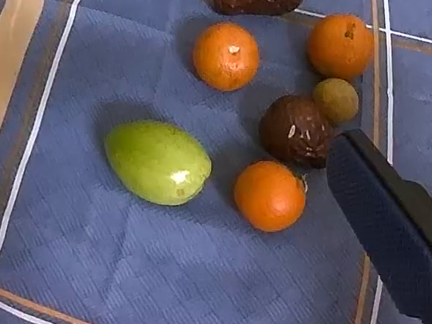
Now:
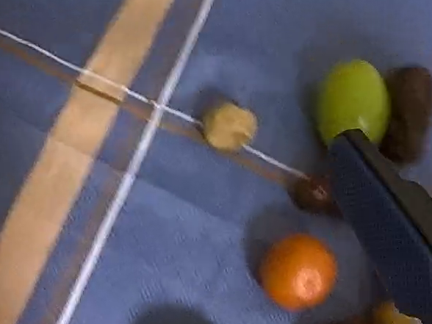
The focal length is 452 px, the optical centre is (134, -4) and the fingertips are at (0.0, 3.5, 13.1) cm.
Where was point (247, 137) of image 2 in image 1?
out of view
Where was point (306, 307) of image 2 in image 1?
[238, 86]
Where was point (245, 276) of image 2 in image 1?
[182, 71]
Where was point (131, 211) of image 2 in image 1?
[79, 32]
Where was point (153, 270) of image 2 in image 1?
[104, 75]
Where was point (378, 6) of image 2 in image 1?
out of view
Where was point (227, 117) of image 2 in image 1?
out of view
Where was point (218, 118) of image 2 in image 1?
out of view
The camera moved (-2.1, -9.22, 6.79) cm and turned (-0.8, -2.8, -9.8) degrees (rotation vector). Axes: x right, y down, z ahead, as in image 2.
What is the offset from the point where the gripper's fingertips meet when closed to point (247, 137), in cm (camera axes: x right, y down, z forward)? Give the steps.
Match in image 1: out of view, so can't triangulate
Depth by eye ≈ 21.3 cm
Right of the camera ≈ 5.6 cm
Down from the camera ≈ 7.0 cm
From the fingertips = (right, down, depth) - fingertips = (5.6, 7.0, 21.3) - (0.0, 3.5, 13.1) = (5.6, 3.5, 8.2) cm
Between the fingers? no
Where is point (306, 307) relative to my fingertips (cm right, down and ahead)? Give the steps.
Match in image 1: (238, 86)
Lens distortion: too large to triangulate
Depth by eye ≈ 17.4 cm
Right of the camera ≈ 8.5 cm
Down from the camera ≈ 15.5 cm
From the fingertips = (right, down, depth) - fingertips = (8.5, 15.5, 17.4) - (0.0, 3.5, 13.1) = (8.5, 12.0, 4.3) cm
Between the fingers? no
